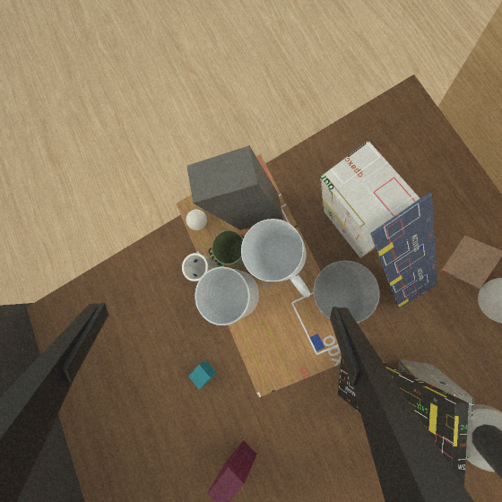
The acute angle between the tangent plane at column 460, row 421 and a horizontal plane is 28°.
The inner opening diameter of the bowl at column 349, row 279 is 10.2 cm.
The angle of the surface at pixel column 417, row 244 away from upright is 28°.
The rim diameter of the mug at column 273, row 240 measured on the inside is 9.5 cm.
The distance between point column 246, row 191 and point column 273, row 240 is 20.2 cm.
